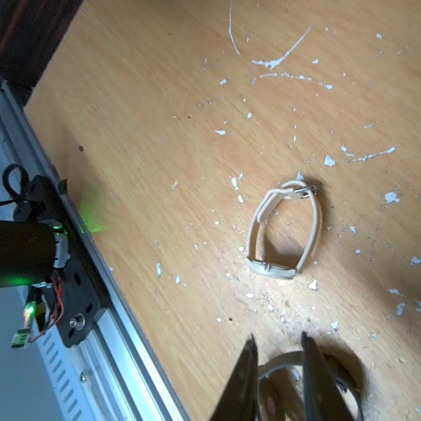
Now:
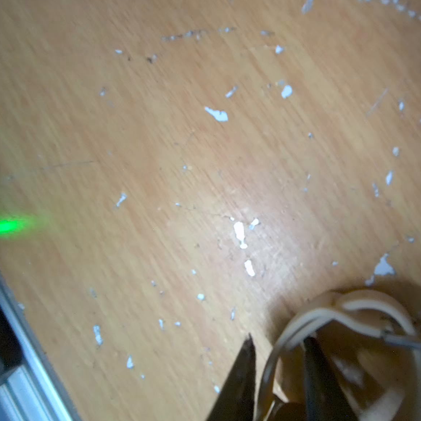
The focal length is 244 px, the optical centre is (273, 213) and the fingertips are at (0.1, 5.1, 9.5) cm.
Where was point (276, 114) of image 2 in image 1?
[246, 125]
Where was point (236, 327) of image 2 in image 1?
[236, 232]
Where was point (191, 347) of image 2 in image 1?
[213, 254]
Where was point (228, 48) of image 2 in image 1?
[224, 104]
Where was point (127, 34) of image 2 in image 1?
[178, 109]
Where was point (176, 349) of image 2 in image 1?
[205, 259]
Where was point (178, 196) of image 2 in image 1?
[203, 174]
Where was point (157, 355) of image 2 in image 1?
[194, 268]
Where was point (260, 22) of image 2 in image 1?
[236, 91]
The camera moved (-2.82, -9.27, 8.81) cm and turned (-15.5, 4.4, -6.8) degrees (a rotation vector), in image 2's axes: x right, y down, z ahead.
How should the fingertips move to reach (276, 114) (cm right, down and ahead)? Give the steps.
Match in image 1: (246, 125)
Lens distortion: small, but non-square pixels can throw off triangulation
Depth by eye ~ 9.6 cm
Right of the camera ~ 0.1 cm
Down from the camera ~ -3.6 cm
Offset = (right, down, depth) - fingertips = (0.1, -3.6, 9.6) - (0.1, 5.1, 9.5) = (0.0, -8.7, 0.1) cm
Between the fingers? no
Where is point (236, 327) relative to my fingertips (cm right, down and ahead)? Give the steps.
Match in image 1: (236, 232)
Lens distortion: small
With the camera's turn undone = (236, 232) rotated by (15.5, -4.4, 6.8) degrees = (218, 159)
Parallax in y = 159 - 327 = -168 px
Pixels from centre = 159 - 213 = -54 px
Depth = (focal length * move down - pixels from centre * move ahead) / parallax = (244 * (-9.27) - (-54) * 8.81) / (-168) = (-2261.88 - (-475.74)) / (-168) = -1786.14 / (-168) = 10.6 cm
Right of the camera ~ -1.6 cm
Down from the camera ~ 4.6 cm
Offset = (right, down, depth) - fingertips = (-1.6, 4.6, 10.6) - (0.1, 5.1, 9.5) = (-1.7, -0.5, 1.1) cm
Between the fingers? maybe
